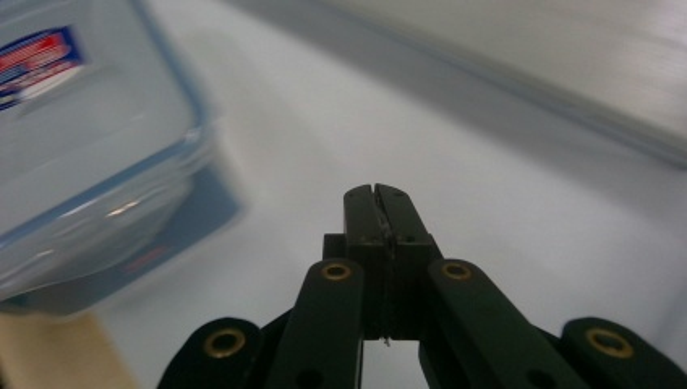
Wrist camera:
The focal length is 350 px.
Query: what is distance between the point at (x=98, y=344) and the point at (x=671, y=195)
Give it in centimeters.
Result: 28.7 centimeters.
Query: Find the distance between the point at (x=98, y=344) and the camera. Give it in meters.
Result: 0.167 meters.
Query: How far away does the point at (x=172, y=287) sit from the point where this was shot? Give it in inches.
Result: 7.0 inches.
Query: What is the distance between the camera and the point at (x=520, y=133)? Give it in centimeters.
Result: 20.1 centimeters.
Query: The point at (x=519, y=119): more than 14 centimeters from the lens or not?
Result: Yes.
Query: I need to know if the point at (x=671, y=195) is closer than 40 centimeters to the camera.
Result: Yes.
